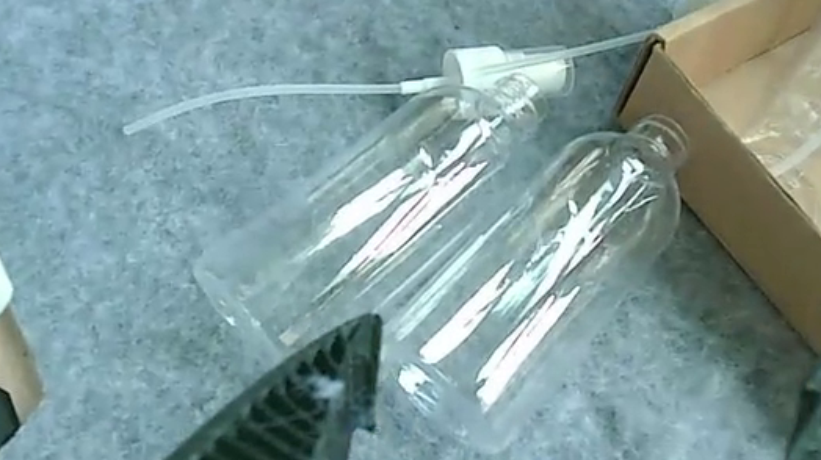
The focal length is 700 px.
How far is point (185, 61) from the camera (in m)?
0.242
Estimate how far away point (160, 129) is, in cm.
22.8
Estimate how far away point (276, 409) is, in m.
0.099
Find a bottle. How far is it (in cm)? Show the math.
Pixel: (495, 332)
Edge pixels: (422, 413), (669, 120)
Size in pixels = √((669 - 422)² + (413 - 120)²) = 383 px
Real size ≈ 11.7 cm
Distance = focal length × real size / size in pixels = 700 × 11.7 / 383 = 21.4 cm
